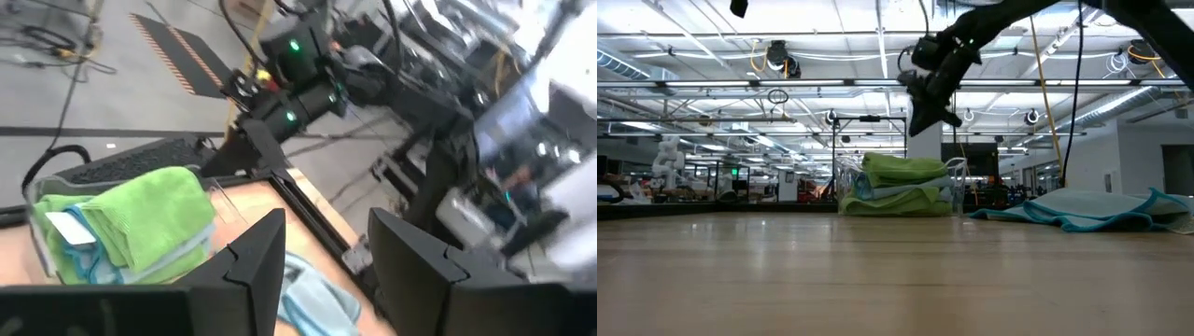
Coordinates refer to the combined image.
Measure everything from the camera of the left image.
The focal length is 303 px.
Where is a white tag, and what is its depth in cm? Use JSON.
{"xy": [65, 227], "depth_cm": 33.5}
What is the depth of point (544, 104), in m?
1.186
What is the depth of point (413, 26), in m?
4.332
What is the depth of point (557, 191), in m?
3.731
